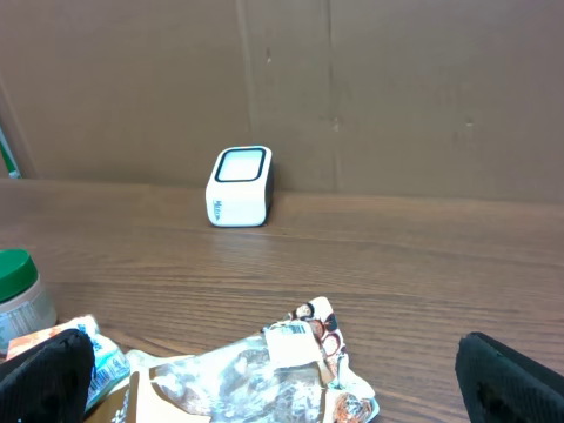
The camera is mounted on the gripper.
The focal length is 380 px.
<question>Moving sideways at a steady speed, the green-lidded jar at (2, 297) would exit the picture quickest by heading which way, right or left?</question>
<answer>left</answer>
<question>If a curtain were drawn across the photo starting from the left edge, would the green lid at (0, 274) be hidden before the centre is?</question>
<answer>yes</answer>
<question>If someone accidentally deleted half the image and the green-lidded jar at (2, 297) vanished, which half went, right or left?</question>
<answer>left</answer>
